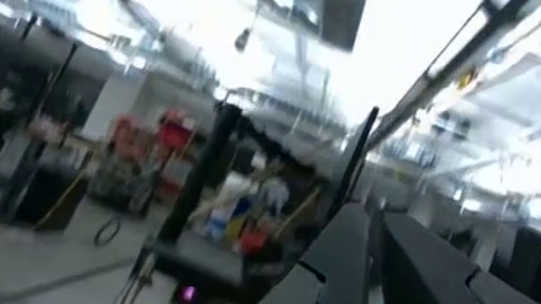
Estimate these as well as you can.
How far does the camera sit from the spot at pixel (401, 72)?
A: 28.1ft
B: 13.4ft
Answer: B
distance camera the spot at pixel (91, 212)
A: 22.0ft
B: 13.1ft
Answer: B
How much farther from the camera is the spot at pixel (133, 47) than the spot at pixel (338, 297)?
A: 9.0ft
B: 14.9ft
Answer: B
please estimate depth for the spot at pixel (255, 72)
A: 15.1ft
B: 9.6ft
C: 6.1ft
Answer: A
